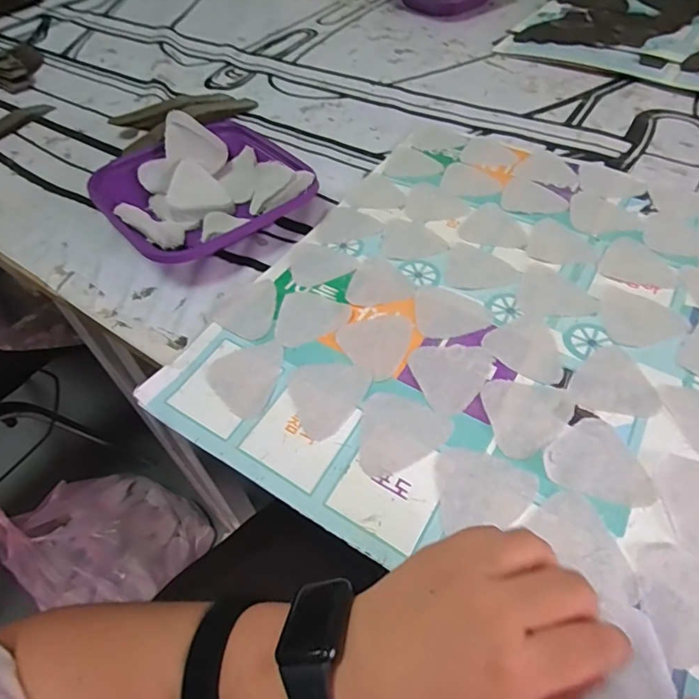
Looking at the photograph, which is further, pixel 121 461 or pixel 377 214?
pixel 121 461

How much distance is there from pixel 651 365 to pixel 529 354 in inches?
3.45

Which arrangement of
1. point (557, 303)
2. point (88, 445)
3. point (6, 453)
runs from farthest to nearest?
point (88, 445) → point (6, 453) → point (557, 303)

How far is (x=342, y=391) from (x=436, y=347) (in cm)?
8.3

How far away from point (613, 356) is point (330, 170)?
13.43 inches

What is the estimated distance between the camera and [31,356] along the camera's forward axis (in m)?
0.799

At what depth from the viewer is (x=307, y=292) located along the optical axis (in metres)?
0.414

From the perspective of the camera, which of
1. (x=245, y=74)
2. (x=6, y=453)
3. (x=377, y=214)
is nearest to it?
(x=377, y=214)

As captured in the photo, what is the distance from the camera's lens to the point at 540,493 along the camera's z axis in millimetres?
300

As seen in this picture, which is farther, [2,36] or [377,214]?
[2,36]

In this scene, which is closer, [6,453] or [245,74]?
[245,74]

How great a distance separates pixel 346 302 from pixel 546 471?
0.649ft

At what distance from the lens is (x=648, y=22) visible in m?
0.711

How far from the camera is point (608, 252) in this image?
42.8 cm

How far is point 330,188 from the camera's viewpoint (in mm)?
510

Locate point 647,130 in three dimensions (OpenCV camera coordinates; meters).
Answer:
(0.343, -0.253, 0.549)

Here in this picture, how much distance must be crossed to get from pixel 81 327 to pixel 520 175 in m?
0.483

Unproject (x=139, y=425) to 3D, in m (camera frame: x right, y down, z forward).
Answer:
(-0.438, 0.158, 0.996)

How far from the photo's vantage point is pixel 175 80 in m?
0.697

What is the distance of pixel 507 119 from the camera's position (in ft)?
1.890

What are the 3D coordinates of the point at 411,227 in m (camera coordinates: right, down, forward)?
(0.060, -0.118, 0.463)

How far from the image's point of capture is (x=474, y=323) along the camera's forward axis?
38.4cm

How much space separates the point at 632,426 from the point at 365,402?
0.586 feet
